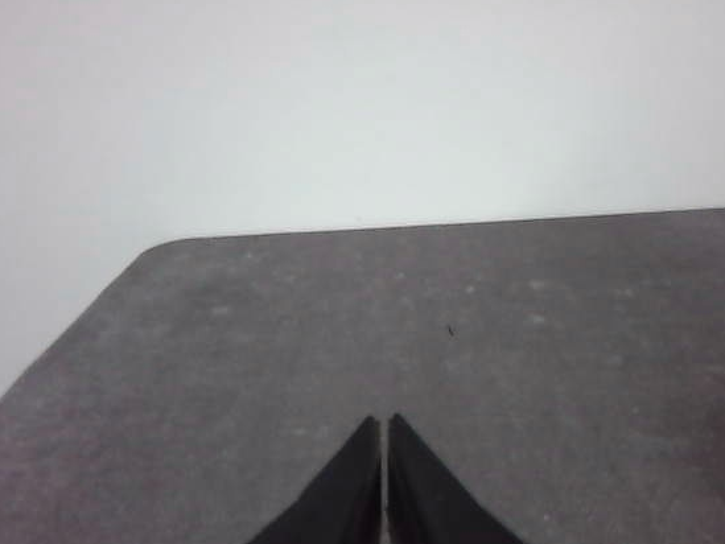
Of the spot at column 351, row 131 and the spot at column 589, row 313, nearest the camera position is the spot at column 589, row 313.
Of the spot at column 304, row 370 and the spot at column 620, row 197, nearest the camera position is the spot at column 304, row 370.
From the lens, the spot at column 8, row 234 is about 29.4 inches away.
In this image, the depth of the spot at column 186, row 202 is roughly 28.9 inches.
